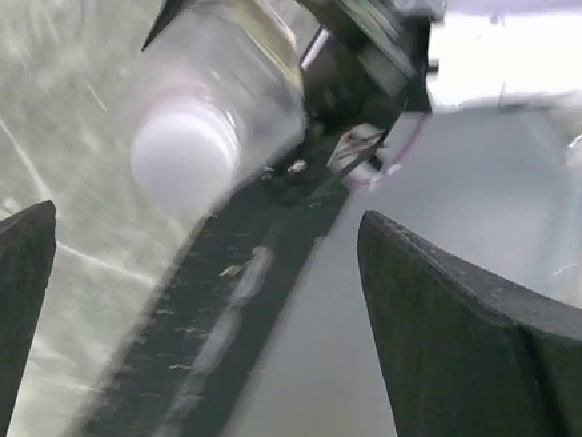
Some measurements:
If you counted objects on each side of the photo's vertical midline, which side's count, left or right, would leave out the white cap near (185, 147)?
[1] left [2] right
[2] right

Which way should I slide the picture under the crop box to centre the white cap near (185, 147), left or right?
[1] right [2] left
[1] right

